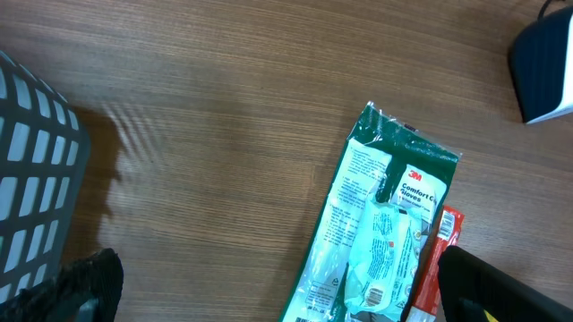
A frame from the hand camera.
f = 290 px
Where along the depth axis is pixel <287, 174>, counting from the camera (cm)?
32.3

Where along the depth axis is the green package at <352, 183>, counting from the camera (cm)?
31.6

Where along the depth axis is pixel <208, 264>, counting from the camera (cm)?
30.2

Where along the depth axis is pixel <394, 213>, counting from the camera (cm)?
30.0

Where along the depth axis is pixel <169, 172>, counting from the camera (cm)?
30.4

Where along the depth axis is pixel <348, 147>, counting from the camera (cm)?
32.2

